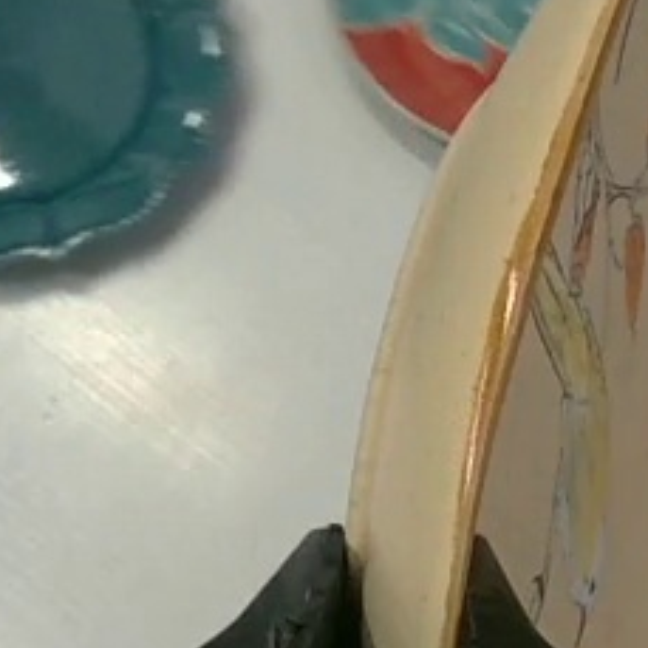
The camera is 48 centimetres above the table.
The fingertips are 34 centimetres off the table.
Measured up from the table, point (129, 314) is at 0 centimetres.
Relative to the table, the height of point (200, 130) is 2 centimetres.
